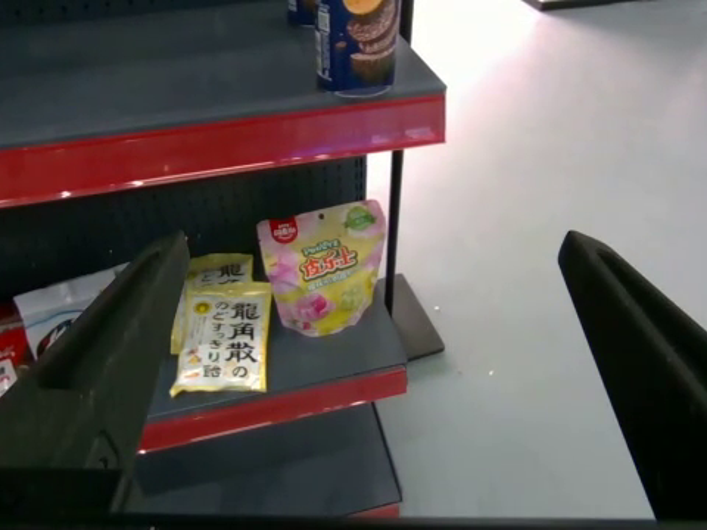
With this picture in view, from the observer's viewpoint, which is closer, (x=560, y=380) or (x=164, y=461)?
(x=164, y=461)

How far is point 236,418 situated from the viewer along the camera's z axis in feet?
2.20

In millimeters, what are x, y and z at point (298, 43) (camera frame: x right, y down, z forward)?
(-56, -224, 484)

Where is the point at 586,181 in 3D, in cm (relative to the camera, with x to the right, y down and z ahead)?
(92.6, -33.0, 194.5)

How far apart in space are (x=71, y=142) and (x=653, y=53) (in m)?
3.21

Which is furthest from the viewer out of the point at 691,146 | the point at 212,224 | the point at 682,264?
the point at 691,146

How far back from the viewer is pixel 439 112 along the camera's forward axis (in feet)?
1.35

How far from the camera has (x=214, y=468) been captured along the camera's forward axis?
0.99 meters

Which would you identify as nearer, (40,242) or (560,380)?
(40,242)

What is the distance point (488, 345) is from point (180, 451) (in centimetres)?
86.9

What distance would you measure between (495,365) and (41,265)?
3.666 ft

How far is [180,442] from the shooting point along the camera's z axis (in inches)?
25.95

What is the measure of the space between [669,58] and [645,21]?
0.50 meters

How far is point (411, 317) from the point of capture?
142.5 cm

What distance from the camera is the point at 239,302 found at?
75.5 centimetres

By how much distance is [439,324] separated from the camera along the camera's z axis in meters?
1.46

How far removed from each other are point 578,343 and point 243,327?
42.11 inches

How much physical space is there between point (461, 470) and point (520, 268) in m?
0.73

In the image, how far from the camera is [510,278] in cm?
158.4

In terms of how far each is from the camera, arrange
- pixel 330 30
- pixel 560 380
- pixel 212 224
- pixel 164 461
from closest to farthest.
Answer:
1. pixel 330 30
2. pixel 212 224
3. pixel 164 461
4. pixel 560 380

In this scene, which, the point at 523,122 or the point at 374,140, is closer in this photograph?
the point at 374,140

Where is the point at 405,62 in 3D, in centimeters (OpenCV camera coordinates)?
(4.7, -18.2, 43.5)

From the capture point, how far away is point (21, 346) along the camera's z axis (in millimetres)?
668
